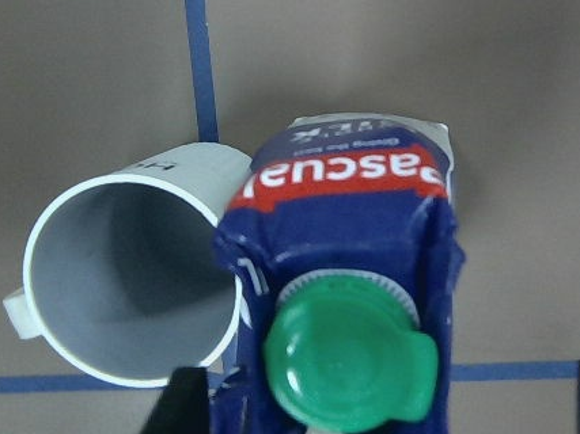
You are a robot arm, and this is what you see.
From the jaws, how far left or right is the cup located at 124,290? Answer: 0.112 meters to the left to line up with the cup located at 124,290.
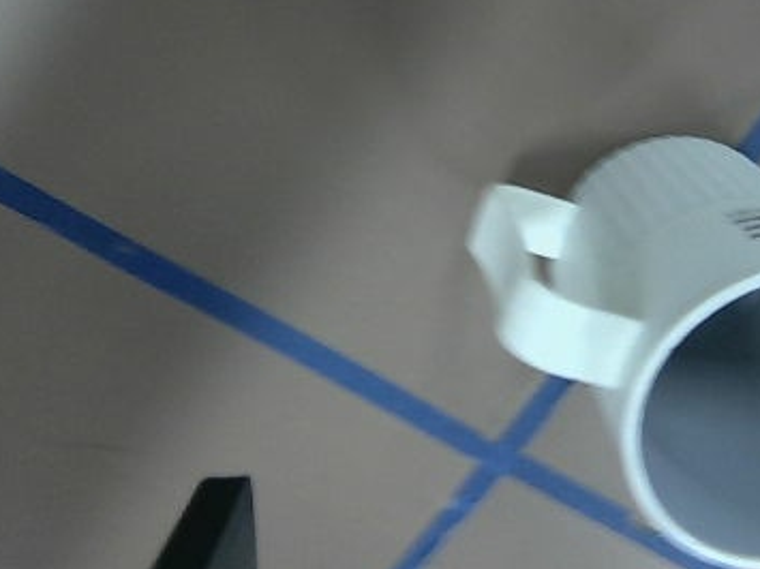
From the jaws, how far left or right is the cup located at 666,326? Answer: 0.037 meters to the right to line up with the cup located at 666,326.
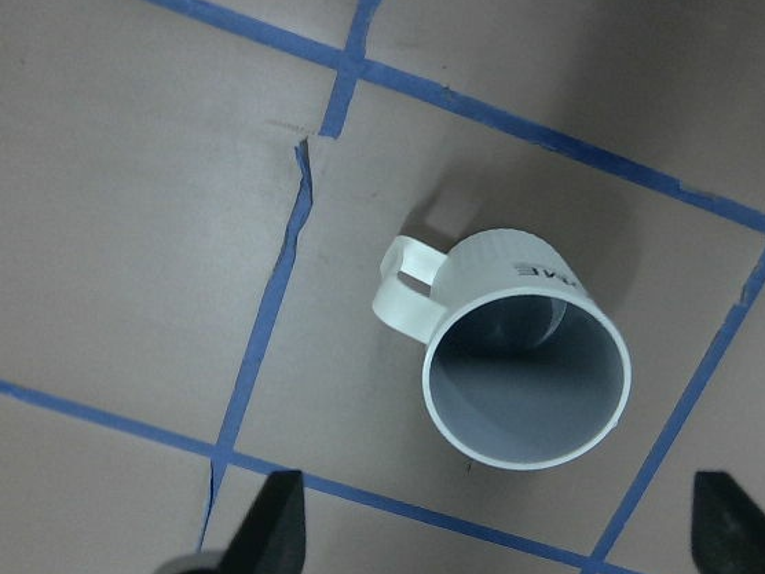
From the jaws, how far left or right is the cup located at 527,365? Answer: 0.031 meters to the right to line up with the cup located at 527,365.
